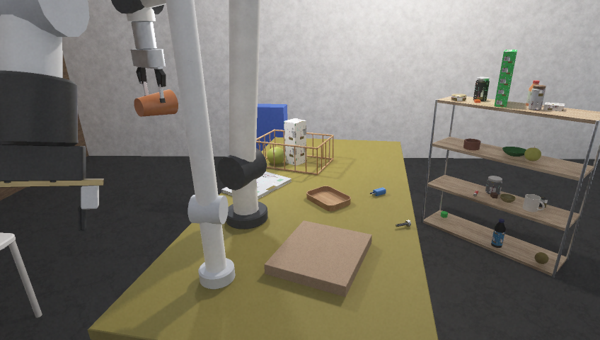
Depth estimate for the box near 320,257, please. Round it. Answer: 88 centimeters
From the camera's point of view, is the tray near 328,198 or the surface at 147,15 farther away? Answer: the tray near 328,198
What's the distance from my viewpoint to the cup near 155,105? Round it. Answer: 112 centimeters
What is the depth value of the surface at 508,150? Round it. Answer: 211 centimeters
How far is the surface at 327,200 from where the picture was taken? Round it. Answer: 123 centimeters
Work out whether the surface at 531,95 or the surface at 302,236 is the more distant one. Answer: the surface at 531,95
